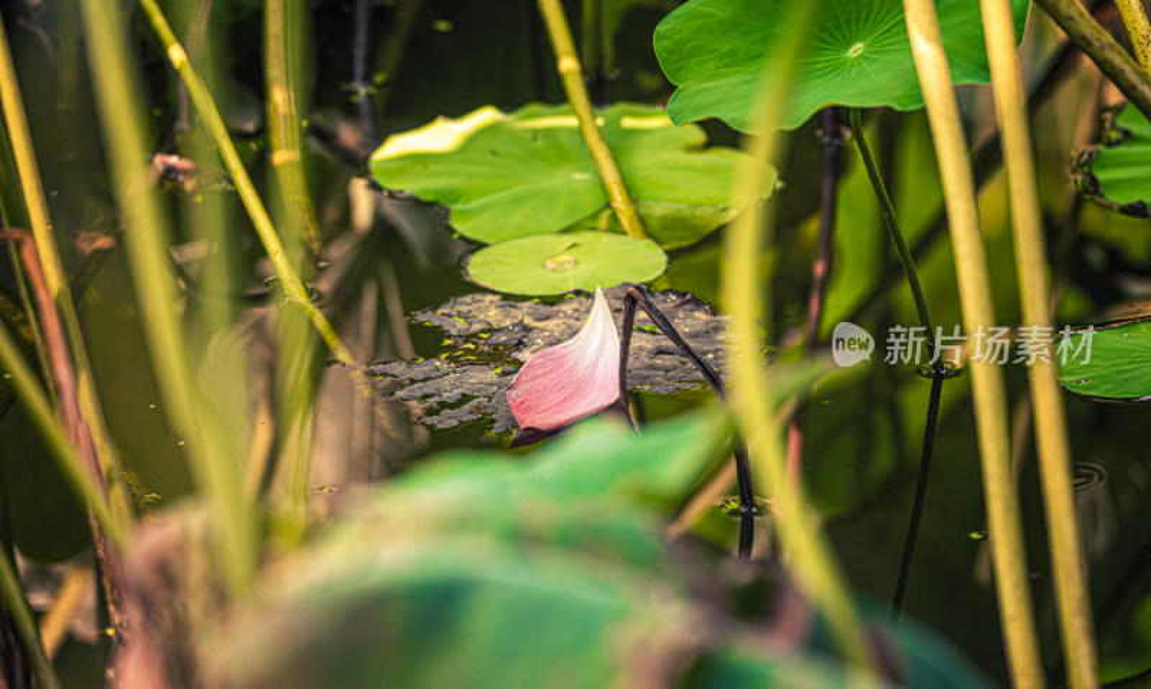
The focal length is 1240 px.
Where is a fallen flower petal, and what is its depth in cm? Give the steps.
Location: (570, 376)
Endpoints: (521, 427), (615, 322)
Size in the image = sqrt((615 - 521)^2 + (427 - 322)^2) = 141 px
True size ≈ 10.5 cm
Depth = focal length * true size / size in the image = 1240 * 10.5 / 141 = 92.3 cm
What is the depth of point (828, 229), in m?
1.24
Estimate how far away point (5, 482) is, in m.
0.95
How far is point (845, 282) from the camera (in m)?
1.16
